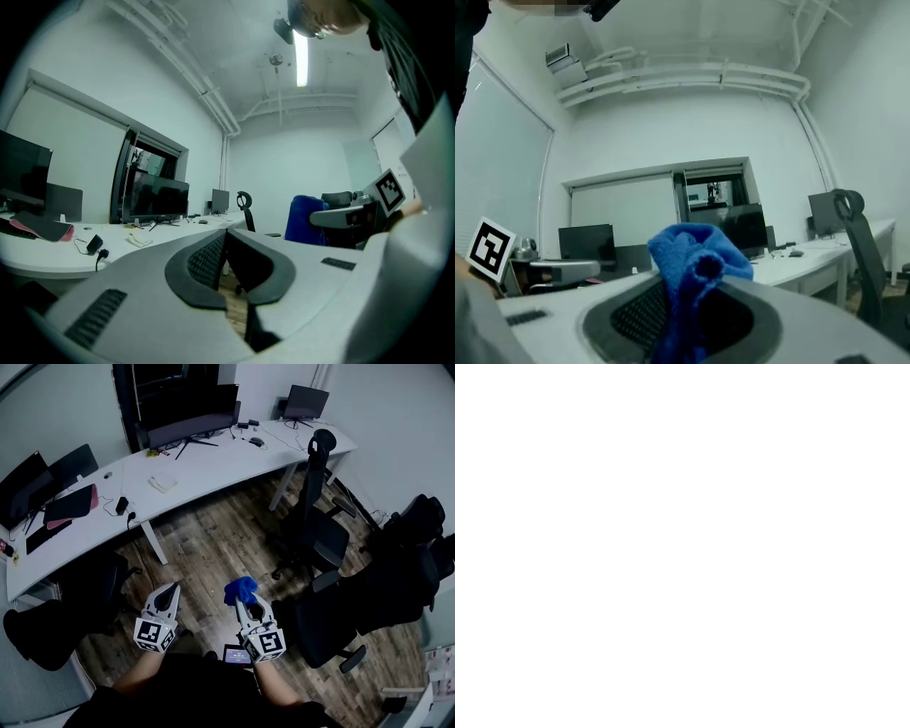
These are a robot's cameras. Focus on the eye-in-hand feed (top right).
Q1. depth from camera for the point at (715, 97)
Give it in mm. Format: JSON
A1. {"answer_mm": 1871}

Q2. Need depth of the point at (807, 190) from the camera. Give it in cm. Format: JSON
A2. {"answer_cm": 141.4}

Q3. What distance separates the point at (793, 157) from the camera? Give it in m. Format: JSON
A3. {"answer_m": 1.561}

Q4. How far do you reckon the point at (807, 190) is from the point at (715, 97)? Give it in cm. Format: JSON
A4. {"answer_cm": 167.6}

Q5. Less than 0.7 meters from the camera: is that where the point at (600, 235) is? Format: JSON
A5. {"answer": false}

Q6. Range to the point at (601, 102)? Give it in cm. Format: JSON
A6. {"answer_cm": 190.5}

